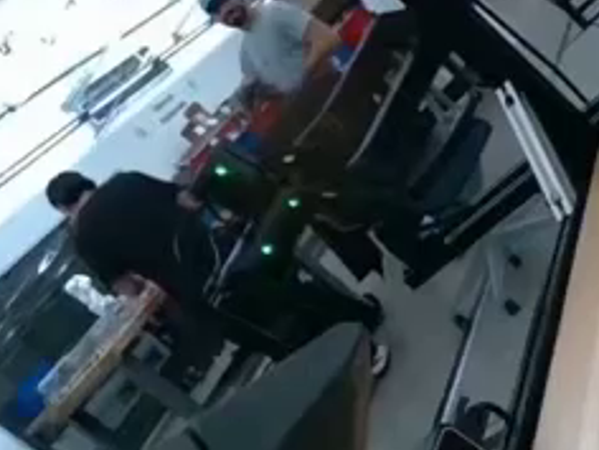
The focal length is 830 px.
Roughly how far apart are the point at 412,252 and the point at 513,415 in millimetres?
438

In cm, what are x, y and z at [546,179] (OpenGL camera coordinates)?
(22.8, 4.2, -73.4)

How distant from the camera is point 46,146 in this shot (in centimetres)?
490.9

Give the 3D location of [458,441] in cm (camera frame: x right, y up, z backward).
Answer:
(9.4, -12.7, -47.9)

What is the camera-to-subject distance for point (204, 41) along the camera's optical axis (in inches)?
201.14

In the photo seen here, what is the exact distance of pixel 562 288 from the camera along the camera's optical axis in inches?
24.41

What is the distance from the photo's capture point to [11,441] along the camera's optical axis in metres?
4.345

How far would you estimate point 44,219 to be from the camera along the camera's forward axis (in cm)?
485.8

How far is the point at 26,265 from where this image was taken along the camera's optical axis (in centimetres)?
473.4

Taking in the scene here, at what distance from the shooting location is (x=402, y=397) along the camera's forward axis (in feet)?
10.836

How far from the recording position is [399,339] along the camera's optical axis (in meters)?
3.880

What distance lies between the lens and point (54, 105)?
493.5 cm

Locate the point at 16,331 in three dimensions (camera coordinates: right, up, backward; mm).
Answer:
(-1408, -545, -4579)
